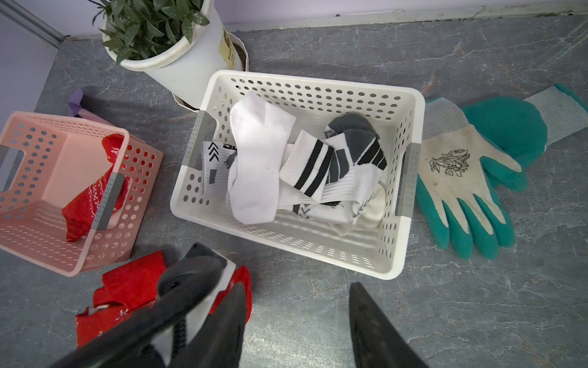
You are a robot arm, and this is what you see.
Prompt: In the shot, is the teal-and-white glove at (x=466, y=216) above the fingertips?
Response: yep

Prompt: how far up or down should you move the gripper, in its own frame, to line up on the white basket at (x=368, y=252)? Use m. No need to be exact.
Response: down by 0.13 meters

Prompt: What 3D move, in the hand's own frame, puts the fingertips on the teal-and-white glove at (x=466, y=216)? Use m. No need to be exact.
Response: right by 0.22 meters, down by 0.07 meters, forward by 0.15 meters

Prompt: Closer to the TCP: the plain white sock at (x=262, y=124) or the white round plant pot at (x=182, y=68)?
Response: the plain white sock

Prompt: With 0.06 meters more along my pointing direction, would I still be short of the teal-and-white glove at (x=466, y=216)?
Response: yep

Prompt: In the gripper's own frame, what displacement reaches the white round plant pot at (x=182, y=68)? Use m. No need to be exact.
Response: left by 0.16 meters, up by 0.09 meters, forward by 0.25 meters

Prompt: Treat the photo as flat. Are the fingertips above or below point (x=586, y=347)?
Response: above

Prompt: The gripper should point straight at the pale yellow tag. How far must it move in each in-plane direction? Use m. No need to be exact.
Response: left by 0.11 meters, up by 0.11 meters

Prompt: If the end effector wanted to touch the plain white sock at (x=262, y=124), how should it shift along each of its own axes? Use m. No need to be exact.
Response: left by 0.05 meters, up by 0.02 meters, forward by 0.23 meters

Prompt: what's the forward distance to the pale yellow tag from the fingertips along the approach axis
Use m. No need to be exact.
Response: around 0.32 meters

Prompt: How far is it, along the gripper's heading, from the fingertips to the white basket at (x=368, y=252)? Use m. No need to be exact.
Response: around 0.16 meters

